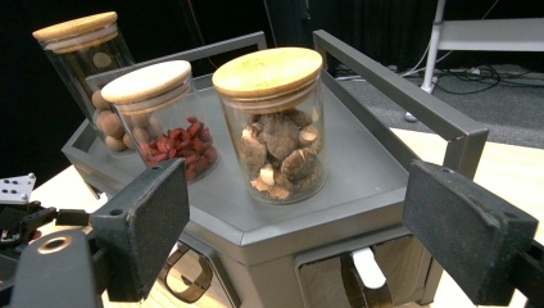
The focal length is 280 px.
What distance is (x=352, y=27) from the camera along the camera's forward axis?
1882 millimetres

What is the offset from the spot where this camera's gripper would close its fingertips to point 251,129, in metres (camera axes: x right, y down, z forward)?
(-0.021, -0.023, 0.050)

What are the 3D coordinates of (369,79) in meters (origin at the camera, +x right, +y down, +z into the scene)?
(0.079, -0.061, 0.225)

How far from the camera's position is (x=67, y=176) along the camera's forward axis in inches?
20.62

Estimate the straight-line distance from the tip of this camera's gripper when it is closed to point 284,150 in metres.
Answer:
0.059

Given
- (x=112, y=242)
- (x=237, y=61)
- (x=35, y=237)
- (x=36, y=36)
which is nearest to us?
(x=112, y=242)

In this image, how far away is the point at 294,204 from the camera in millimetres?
194

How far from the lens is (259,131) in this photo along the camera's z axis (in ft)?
0.533

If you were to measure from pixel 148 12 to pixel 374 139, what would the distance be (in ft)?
4.235

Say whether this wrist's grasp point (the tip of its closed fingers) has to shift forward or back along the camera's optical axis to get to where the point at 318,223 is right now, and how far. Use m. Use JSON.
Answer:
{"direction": "forward", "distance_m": 0.041}

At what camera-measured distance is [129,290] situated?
66 millimetres

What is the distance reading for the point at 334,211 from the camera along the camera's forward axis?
158 millimetres

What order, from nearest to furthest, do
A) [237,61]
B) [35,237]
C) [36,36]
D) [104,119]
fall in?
[237,61]
[36,36]
[104,119]
[35,237]

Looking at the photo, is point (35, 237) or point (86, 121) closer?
point (86, 121)

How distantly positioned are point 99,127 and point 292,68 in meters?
0.217

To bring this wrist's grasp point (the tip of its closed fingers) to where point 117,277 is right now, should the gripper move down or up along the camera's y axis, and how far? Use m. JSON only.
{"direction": "down", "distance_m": 0.021}

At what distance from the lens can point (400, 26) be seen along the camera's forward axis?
1709mm

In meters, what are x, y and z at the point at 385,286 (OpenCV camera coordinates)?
(0.066, 0.076, 0.159)

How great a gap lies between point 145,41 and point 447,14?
1560 millimetres

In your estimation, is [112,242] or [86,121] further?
[86,121]

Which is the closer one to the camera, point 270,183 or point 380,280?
point 380,280

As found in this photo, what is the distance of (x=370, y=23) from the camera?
72.04 inches

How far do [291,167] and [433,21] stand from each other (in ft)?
6.103

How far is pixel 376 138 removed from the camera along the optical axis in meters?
0.234

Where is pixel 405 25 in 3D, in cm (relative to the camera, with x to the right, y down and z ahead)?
(81.6, -78.3, 166.7)

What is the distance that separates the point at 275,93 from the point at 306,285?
0.121m

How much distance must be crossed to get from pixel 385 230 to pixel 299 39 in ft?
4.664
